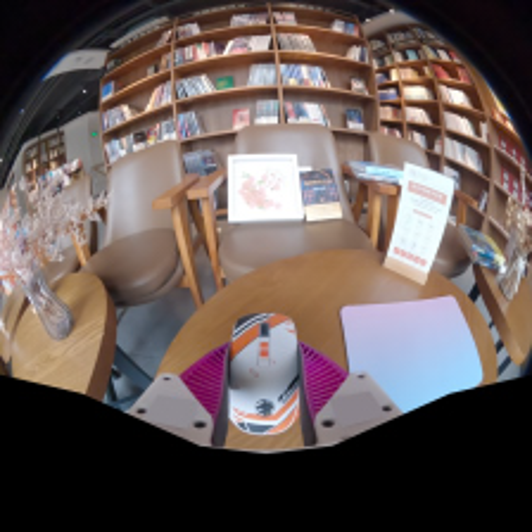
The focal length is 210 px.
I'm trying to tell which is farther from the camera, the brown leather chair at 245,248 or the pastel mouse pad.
the brown leather chair

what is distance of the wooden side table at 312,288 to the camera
~34.2cm

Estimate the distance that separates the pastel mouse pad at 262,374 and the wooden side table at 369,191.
~71.3cm

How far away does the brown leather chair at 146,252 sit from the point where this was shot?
~66.3cm

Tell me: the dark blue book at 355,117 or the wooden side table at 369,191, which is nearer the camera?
the wooden side table

